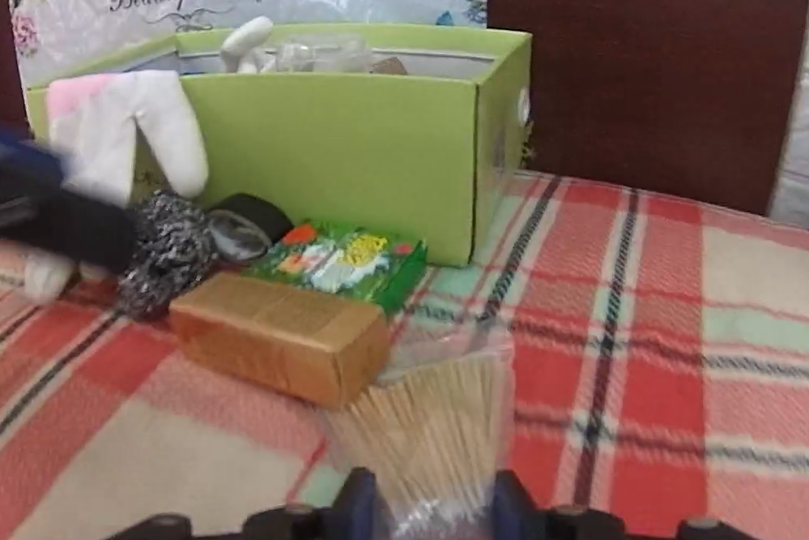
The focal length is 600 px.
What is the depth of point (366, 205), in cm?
26.5
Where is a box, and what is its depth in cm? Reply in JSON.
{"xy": [317, 348], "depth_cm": 18.9}
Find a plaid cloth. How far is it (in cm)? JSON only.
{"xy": [704, 358], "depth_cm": 22.4}
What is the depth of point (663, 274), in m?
0.271
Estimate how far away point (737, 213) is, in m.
0.337
